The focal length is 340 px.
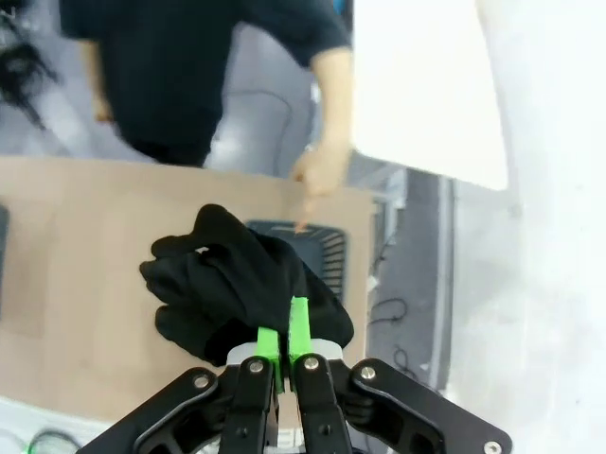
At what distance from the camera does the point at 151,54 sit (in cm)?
54.7

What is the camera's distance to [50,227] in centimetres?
64.5

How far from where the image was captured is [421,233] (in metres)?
1.93

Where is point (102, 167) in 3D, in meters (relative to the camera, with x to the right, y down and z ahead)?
(-0.464, -0.161, 0.696)

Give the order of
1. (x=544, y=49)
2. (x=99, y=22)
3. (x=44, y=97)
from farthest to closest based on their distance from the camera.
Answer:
(x=44, y=97)
(x=544, y=49)
(x=99, y=22)

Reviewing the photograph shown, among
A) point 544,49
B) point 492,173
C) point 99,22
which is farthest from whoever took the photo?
point 544,49

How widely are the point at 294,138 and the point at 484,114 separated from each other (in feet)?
3.35

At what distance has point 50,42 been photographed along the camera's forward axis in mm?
1456

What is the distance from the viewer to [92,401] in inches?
24.30

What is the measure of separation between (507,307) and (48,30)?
10.151ft

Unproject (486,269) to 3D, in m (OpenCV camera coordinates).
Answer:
(0.961, 0.168, 1.627)

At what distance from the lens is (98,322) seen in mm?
653

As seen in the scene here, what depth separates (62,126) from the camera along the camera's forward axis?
144.6 cm

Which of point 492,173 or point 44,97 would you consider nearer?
point 492,173

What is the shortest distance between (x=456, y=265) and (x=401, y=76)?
4.139ft

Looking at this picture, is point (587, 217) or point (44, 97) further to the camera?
point (44, 97)

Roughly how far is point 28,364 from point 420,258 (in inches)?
73.76

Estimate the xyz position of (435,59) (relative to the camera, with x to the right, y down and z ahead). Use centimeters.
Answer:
(45.4, -61.2, 101.4)

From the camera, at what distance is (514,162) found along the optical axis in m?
1.49

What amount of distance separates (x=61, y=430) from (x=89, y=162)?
74.4 centimetres

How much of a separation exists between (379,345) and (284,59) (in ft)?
5.62

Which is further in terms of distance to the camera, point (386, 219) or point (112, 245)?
point (386, 219)

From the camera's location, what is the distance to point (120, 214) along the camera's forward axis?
69.8cm
